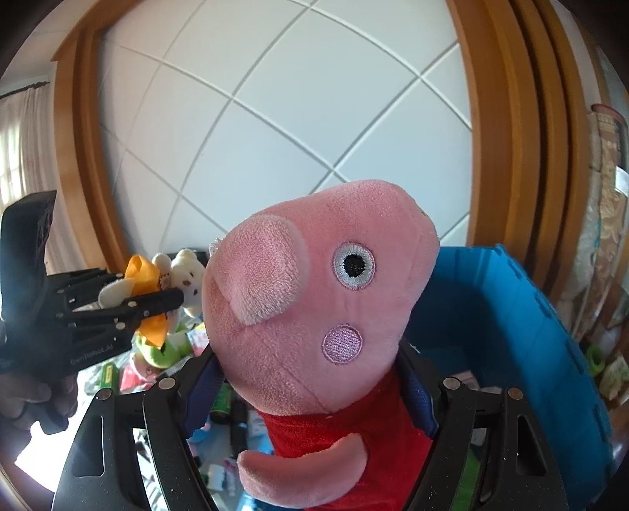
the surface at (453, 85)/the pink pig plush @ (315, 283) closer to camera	The pink pig plush @ (315, 283).
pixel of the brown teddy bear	Not found.
